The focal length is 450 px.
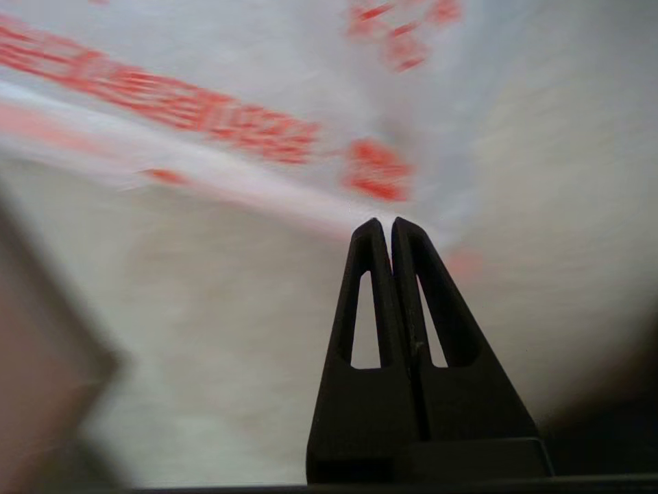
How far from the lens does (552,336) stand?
38.5cm

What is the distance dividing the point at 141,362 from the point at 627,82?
0.483 meters

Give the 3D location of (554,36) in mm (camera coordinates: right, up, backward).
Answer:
(171, 159, -329)

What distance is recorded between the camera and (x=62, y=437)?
1.189 feet

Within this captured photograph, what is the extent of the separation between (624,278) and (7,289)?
1.653 ft

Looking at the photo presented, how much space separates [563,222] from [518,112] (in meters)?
0.098

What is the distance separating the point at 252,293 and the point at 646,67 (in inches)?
14.48

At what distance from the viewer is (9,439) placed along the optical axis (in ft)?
1.085

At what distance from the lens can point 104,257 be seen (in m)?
0.420

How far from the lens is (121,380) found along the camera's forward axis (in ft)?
1.430

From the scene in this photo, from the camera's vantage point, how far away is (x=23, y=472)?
0.328 metres

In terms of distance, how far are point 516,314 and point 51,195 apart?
421mm

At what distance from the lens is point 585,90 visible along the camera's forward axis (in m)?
0.338

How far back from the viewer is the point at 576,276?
0.370 m

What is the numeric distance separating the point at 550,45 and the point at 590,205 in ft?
0.426

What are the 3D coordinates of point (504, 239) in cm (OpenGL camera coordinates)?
(14.7, 0.6, -36.6)

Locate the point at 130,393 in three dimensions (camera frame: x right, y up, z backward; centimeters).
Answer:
(-19.1, -14.1, -44.1)

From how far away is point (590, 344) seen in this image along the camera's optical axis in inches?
14.99
